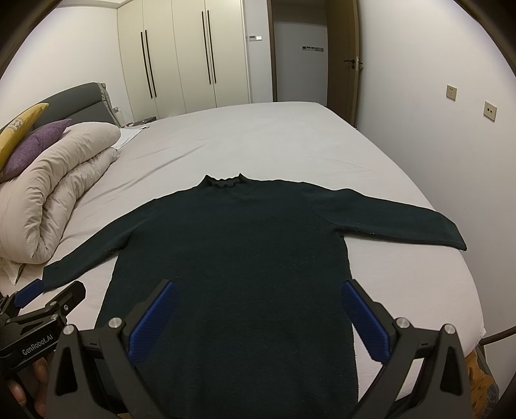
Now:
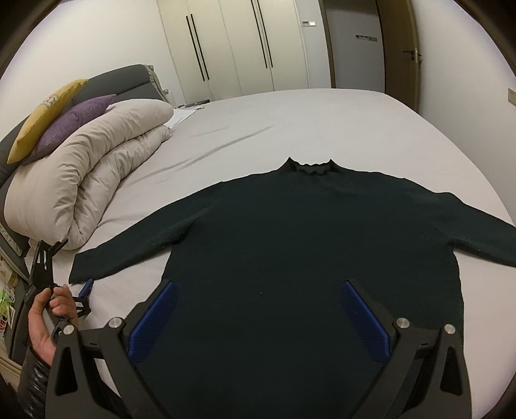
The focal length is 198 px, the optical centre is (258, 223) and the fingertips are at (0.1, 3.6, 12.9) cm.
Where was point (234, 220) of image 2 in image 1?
[161, 227]
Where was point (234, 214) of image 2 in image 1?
[161, 223]
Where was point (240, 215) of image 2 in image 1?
[165, 223]
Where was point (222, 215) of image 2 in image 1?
[153, 224]
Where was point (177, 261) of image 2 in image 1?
[123, 262]
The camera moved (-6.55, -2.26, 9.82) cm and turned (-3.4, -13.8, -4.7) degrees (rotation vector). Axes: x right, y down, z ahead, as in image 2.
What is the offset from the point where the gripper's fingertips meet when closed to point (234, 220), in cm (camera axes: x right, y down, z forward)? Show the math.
Same point in image 1: (161, 227)
Lens distortion: too large to triangulate
Estimated depth ≈ 31.2 cm
Right of the camera = (x - centre x) × depth / focal length = (234 - 258) × 31.2 / 198 = -3.8 cm
Down from the camera = (y - centre y) × depth / focal length = (220 - 223) × 31.2 / 198 = -0.5 cm
From the fingertips = (right, down, depth) - fingertips = (-3.8, -0.5, 31.2) - (0.1, 3.6, 12.9) = (-3.9, -4.1, 18.3) cm
Would closing now pinch that exact spot? no
